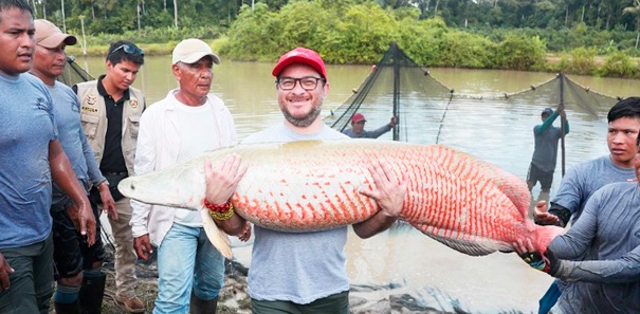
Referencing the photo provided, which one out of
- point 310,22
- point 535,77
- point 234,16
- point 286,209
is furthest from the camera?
point 234,16

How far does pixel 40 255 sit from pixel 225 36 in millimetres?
40820

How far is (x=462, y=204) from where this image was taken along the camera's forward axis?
2.10 metres

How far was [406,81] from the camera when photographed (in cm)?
631

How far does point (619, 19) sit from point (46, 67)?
52371mm

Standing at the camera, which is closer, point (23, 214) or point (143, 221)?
point (23, 214)

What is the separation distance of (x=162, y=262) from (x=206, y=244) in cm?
32

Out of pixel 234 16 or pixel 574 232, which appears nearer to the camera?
pixel 574 232

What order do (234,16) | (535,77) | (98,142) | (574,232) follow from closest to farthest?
(574,232)
(98,142)
(535,77)
(234,16)

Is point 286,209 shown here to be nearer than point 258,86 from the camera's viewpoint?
Yes

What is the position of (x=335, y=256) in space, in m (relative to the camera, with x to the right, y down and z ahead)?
(0.07, 0.43, 2.16)

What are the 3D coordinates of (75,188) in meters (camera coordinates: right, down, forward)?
(-1.32, 0.17, 2.67)

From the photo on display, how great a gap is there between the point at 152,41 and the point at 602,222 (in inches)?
1717

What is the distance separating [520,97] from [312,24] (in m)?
28.9

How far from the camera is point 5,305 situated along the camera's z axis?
7.09 feet

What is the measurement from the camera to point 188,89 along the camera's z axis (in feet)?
9.93

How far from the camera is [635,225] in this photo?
2.18 m

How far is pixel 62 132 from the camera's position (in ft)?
9.94

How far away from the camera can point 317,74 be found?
2.17m

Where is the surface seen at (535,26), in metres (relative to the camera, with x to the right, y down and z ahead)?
(21.76, -13.12, 50.59)

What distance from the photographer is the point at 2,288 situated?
210 centimetres

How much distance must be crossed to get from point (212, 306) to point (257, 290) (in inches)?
48.1

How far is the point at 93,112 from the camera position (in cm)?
357
